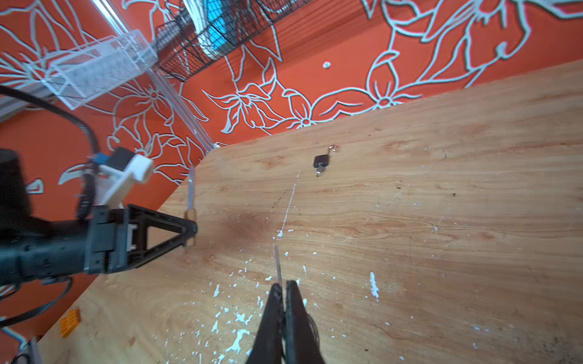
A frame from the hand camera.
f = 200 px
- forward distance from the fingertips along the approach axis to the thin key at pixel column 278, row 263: 16 cm
